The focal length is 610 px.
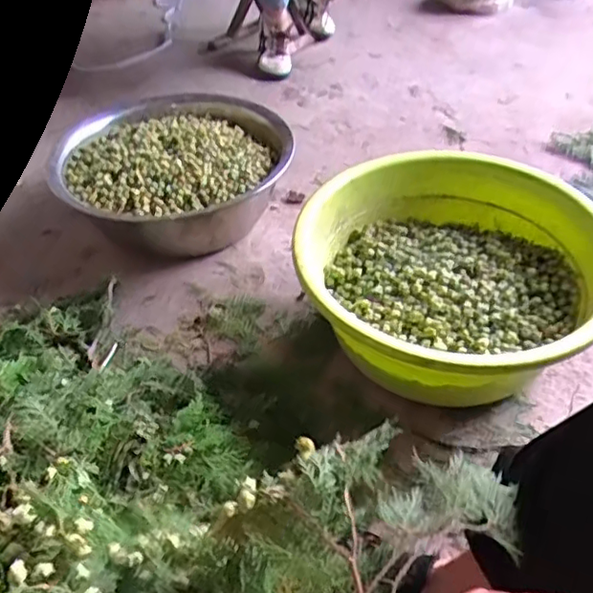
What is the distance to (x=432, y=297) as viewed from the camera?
2.885 feet

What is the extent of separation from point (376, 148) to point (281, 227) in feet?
1.280

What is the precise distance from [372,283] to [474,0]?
54.88 inches

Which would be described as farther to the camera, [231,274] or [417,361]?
[231,274]

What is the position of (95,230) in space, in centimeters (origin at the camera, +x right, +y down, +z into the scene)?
(-36.8, -12.0, 111.9)

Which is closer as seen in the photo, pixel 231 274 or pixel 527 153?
pixel 231 274

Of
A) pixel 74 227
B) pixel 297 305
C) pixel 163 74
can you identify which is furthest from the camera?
pixel 163 74

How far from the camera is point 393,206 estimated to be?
1.046m

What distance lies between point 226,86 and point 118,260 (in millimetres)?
792

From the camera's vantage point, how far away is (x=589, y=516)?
484 mm

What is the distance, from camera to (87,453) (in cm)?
75.3

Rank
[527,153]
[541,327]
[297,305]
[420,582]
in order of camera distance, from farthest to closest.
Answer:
[527,153] > [297,305] > [541,327] > [420,582]

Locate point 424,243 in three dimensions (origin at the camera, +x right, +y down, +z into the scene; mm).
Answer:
(204, -85, 979)

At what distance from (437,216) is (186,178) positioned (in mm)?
440

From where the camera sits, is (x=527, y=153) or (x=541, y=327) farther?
(x=527, y=153)

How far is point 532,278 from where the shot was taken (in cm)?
91.2

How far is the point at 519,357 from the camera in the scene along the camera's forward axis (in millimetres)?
697

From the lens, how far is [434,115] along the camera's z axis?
1452 mm

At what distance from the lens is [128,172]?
1085 mm

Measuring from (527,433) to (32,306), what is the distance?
2.596ft

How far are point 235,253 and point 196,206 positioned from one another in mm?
137

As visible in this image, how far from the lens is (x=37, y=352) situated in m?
0.931

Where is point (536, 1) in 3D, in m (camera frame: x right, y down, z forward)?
(0.747, -0.920, 1.909)
